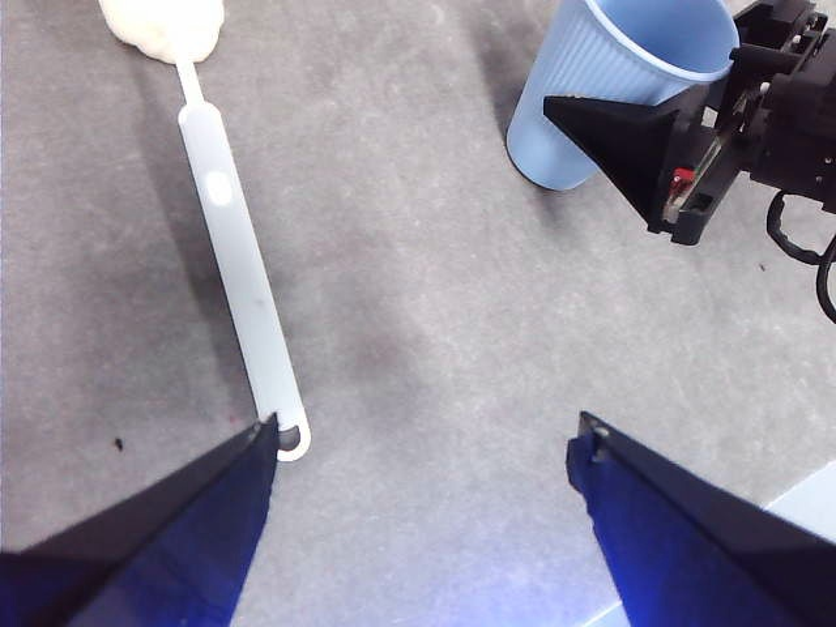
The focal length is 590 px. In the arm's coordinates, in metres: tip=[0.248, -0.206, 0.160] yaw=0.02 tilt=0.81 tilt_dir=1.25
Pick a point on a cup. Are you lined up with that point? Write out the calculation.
Cup: pixel (625, 51)
Spot straight below the gripper: (313, 512)
Error right in the image ≈ 0.100 m
Error up in the image ≈ 0.179 m
Image right, in the arm's axes = (cos(yaw), sin(yaw)) = (cos(0.02), sin(0.02)) = (1.000, 0.020)
Image up, in the arm's axes = (-sin(yaw), cos(yaw)) = (-0.020, 1.000)
Move = error right × image right + error up × image up = 0.100 × (1.000, 0.020) + 0.179 × (-0.020, 1.000) = (0.096, 0.181) m
Target = tip + move = (0.248, -0.206) + (0.096, 0.181) = (0.344, -0.025) m
Distance to move = √(0.096² + 0.181²) = 0.205 m
Lined up (within 0.02 m)? 0.205 ≥ 0.02, so no
